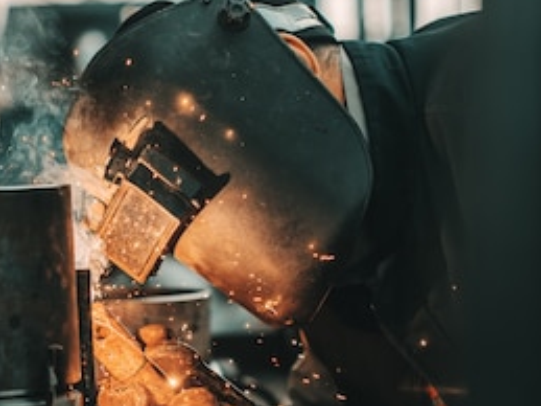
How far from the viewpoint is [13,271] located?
1.66 m

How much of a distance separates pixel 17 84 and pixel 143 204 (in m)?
0.89

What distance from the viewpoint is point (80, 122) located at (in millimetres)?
2004

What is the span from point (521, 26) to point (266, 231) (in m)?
1.02

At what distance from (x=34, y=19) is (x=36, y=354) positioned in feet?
4.63

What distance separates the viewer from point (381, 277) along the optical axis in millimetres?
2175

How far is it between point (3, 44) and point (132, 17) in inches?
46.6

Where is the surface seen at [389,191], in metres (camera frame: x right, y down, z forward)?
(0.18, -0.02, 2.09)

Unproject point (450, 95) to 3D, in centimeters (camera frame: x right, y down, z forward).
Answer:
(27, -16, 211)

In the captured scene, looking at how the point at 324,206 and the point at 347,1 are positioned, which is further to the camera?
the point at 347,1

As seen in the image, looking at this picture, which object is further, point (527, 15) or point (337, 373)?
point (337, 373)

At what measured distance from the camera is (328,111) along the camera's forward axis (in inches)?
76.1

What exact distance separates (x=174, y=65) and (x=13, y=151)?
2.05ft

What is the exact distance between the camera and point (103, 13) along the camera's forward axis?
41.9 feet

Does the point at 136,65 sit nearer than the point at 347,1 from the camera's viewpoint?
Yes

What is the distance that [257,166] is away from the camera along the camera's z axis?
1906mm

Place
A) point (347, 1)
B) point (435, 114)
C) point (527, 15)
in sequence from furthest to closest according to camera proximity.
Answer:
point (347, 1) > point (435, 114) > point (527, 15)

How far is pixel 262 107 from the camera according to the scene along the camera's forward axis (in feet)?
6.28

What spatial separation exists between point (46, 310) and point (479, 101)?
34.4 inches

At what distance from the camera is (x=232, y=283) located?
1988 millimetres

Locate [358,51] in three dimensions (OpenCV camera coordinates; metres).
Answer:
(0.14, -0.24, 2.16)

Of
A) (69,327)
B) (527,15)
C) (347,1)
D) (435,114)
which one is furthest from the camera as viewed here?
(347,1)

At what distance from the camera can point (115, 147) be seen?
1947 millimetres
